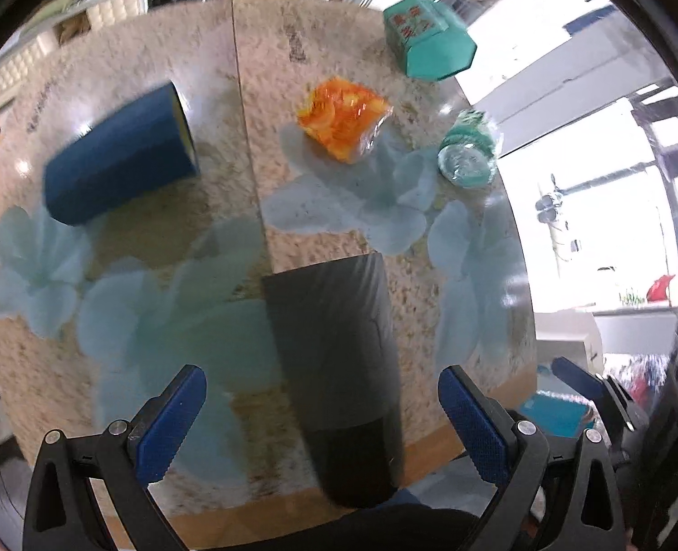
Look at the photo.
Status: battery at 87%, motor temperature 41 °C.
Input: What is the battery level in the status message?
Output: The battery level is 87%.
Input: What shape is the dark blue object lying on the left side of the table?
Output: Roughly cylindrical
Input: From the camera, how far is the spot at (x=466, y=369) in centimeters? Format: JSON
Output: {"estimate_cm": 26.5}
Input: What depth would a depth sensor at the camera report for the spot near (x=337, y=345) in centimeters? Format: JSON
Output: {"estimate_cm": 14.1}
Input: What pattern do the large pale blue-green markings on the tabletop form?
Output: They form large flower shapes with rounded petals.
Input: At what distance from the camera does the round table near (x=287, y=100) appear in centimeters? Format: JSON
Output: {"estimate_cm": 22.7}
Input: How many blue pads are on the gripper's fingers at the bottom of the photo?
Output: There are two blue pads, one on each finger.
